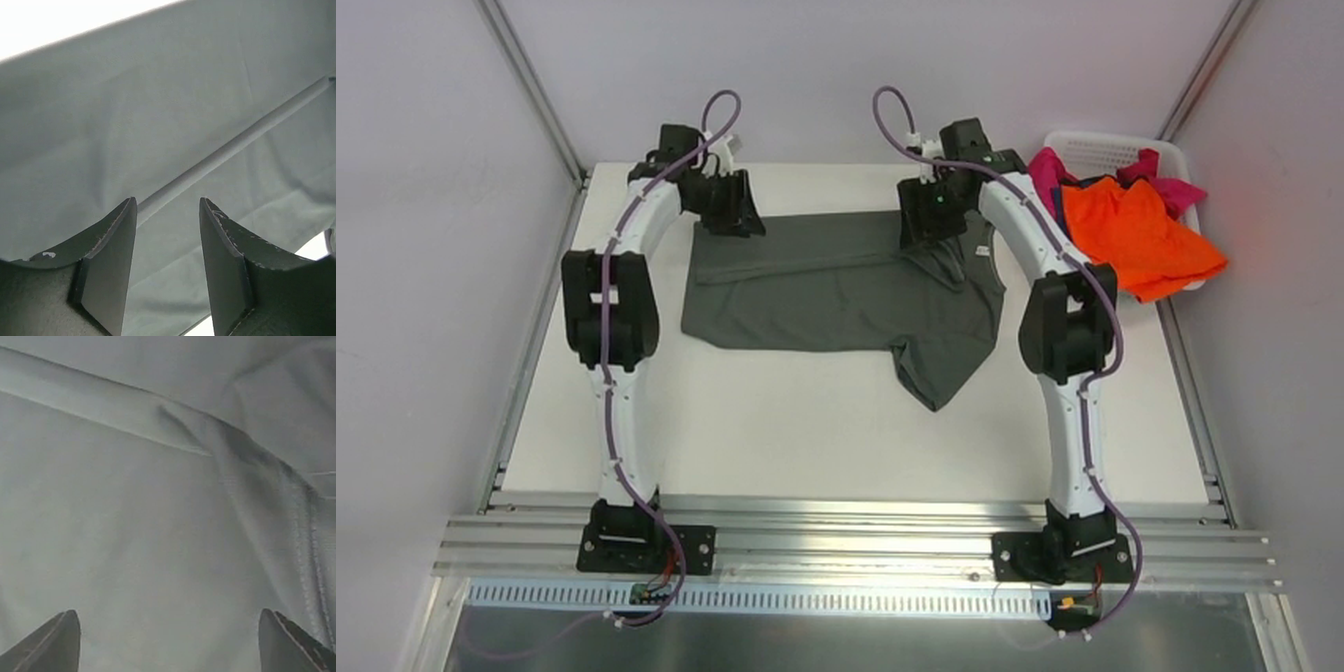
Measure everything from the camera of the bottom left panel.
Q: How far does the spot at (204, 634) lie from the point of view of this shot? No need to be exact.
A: 22cm
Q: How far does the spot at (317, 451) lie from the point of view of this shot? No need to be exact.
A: 18cm
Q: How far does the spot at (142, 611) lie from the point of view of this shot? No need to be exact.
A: 23cm
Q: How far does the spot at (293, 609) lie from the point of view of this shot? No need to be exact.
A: 21cm
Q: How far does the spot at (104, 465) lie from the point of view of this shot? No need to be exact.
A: 22cm
